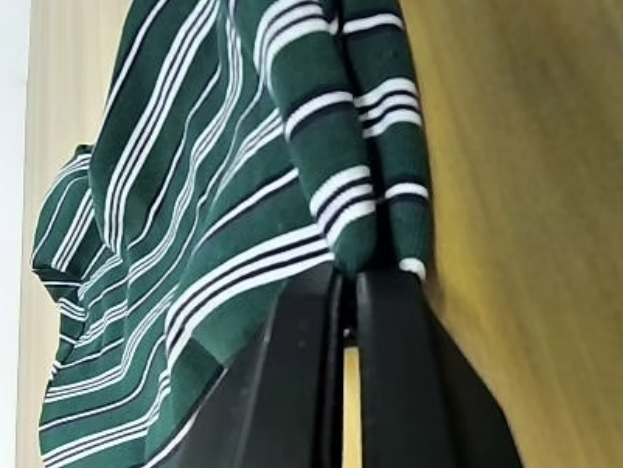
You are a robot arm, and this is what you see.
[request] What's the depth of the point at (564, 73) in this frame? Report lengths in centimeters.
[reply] 7.6 centimeters
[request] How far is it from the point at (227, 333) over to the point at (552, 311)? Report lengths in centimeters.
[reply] 7.6 centimeters
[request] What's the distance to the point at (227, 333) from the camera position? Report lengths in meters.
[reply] 0.120 meters
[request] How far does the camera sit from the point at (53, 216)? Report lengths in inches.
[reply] 12.1 inches
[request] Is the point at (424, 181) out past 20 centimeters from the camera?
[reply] no
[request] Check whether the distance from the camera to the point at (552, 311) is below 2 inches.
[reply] no
